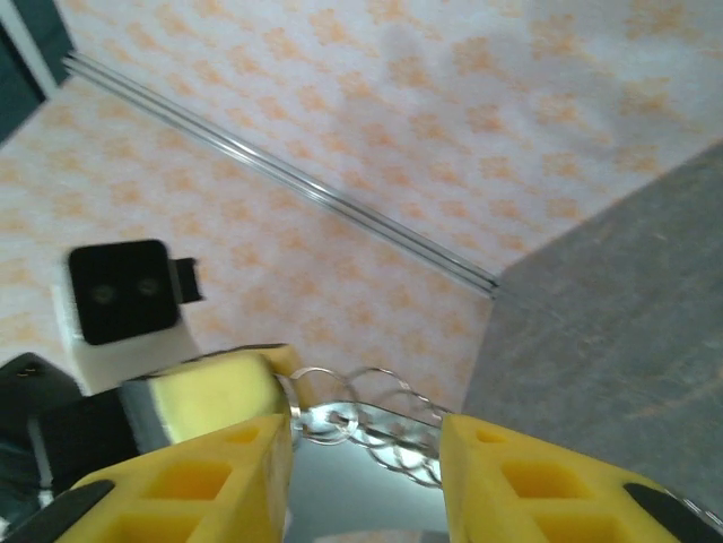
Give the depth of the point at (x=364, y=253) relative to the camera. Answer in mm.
905 millimetres

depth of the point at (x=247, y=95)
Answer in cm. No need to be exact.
76 centimetres

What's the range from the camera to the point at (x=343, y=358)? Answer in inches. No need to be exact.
33 inches

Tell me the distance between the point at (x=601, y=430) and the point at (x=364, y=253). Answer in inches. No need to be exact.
22 inches

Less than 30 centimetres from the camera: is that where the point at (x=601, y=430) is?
no

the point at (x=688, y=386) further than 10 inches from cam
yes

